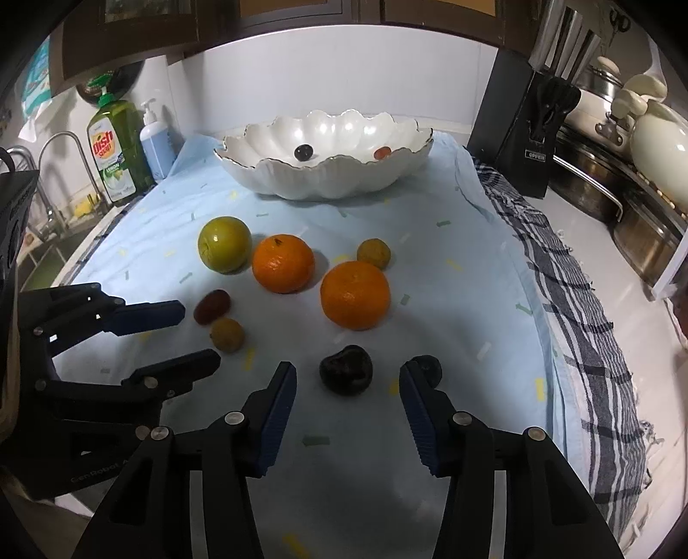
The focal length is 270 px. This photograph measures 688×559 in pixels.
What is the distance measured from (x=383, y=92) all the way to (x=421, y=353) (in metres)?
0.448

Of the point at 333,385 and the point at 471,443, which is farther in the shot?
the point at 333,385

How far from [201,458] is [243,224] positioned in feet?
0.598

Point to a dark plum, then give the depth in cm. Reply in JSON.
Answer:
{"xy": [346, 370], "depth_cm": 13.3}

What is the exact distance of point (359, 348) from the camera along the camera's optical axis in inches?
5.54

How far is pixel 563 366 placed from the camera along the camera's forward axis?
0.128 m

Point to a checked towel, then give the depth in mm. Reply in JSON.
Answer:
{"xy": [572, 322], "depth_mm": 163}

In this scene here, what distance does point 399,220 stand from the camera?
24.5 centimetres

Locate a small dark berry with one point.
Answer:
(430, 369)

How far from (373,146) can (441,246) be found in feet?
0.807

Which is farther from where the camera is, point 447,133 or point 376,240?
point 447,133

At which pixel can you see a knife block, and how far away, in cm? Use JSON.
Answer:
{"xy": [525, 129], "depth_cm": 24.8}

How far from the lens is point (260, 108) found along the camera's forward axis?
1.236 feet

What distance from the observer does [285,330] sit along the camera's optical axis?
0.169m

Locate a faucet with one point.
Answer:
(91, 173)

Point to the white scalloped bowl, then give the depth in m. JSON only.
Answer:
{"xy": [327, 180], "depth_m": 0.226}

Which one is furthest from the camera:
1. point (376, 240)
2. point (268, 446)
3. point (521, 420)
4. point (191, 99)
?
point (191, 99)

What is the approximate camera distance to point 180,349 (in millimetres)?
159

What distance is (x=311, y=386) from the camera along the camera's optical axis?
14.3 cm

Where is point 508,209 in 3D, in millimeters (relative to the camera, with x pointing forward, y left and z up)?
(279, -204, 110)

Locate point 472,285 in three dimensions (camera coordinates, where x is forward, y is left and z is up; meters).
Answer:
(0.186, -0.095, 0.008)

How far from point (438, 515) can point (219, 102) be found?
0.607m

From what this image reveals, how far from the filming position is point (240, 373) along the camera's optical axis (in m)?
0.149
